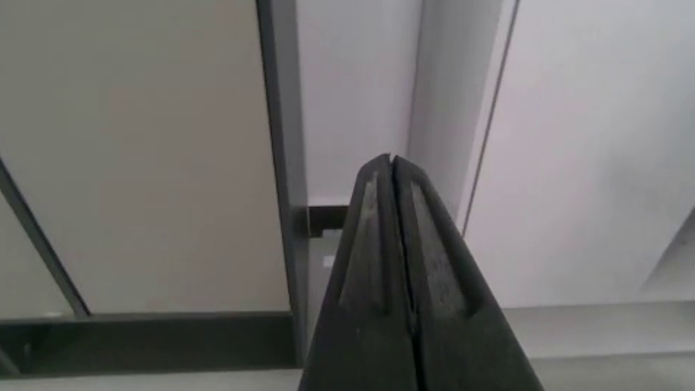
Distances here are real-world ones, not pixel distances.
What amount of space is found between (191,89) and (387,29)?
0.275 meters

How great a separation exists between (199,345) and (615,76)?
0.473 m

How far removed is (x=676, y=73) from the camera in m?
0.310

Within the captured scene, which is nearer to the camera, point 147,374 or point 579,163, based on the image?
point 579,163

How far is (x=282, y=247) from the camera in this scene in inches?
15.99

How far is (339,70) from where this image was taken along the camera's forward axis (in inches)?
21.33

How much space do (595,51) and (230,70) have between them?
23.2 cm

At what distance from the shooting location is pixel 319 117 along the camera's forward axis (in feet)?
1.909

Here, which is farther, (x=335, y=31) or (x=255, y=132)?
(x=335, y=31)

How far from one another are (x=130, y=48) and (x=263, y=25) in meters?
0.083

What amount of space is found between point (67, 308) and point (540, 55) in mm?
457

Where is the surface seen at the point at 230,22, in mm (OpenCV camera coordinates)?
(-69, -102, 279)

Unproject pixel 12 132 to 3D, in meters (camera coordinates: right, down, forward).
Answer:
(-0.228, -0.043, 0.322)

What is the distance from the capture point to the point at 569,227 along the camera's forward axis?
406 millimetres

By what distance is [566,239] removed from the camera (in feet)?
1.365

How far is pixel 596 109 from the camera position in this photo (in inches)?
12.86

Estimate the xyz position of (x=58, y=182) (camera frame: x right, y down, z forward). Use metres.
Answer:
(-0.214, -0.010, 0.351)

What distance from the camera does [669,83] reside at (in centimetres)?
31.5

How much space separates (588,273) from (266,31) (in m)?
0.370

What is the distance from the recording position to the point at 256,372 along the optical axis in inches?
21.22

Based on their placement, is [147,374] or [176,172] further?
[147,374]
